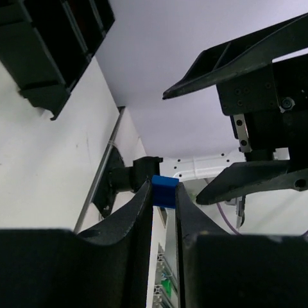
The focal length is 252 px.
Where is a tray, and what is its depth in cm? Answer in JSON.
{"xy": [40, 38], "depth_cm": 33.0}
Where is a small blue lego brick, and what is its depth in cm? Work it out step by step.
Position in the image: (164, 191)
Endpoints: (161, 207), (165, 176)
Span in the image = sqrt((165 - 161)**2 + (207 - 176)**2) = 31 px
True span ~ 1.8 cm
Distance from the camera = focal length * true span / span in the image = 252 * 1.8 / 31 = 14.6 cm
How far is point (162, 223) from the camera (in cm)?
110.5
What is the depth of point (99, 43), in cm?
55.3
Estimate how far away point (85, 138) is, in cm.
56.8
